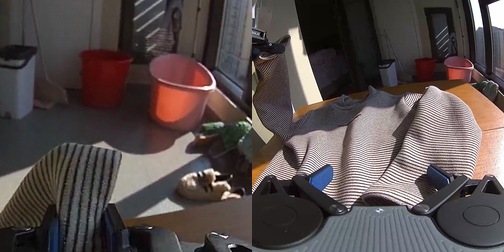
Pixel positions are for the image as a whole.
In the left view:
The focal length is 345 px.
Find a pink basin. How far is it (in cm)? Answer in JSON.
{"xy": [179, 91], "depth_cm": 190.5}
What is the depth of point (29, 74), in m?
1.98
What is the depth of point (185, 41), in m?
2.40
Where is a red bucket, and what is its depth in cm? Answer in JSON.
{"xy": [104, 76], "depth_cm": 213.6}
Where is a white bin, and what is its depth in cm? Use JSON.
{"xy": [14, 80], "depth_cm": 189.7}
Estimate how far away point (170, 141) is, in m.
1.87
